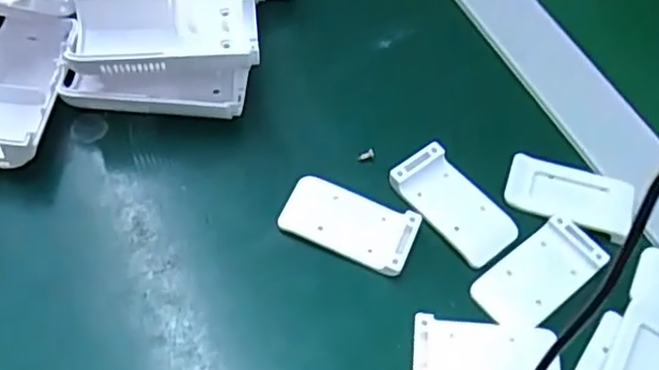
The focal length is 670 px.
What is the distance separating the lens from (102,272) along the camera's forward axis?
0.877 feet

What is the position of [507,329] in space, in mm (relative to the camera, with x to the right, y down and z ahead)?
(69, 56, 260)

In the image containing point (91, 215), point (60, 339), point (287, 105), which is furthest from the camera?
point (287, 105)

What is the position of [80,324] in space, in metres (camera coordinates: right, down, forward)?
(-0.094, 0.053, 0.256)

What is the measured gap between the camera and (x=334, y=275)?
0.901ft

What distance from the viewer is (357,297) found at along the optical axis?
0.270 meters

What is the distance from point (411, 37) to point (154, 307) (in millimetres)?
188

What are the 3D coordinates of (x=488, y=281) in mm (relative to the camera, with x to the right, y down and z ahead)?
(65, 39, 274)

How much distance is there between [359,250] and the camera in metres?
0.279

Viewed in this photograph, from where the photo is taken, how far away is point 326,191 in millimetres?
287

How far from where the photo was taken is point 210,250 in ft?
0.901

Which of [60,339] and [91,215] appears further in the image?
[91,215]

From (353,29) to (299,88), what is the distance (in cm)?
4.9

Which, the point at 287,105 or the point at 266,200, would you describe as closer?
the point at 266,200

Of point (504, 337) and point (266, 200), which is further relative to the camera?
point (266, 200)

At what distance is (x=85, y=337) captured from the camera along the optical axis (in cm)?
25.4

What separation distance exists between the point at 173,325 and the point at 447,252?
0.114 metres

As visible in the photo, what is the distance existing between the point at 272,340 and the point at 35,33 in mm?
184

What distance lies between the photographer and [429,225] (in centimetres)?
28.4

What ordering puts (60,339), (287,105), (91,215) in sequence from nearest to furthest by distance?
(60,339) → (91,215) → (287,105)

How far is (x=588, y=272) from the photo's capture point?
280 millimetres

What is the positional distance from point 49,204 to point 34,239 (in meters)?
0.017
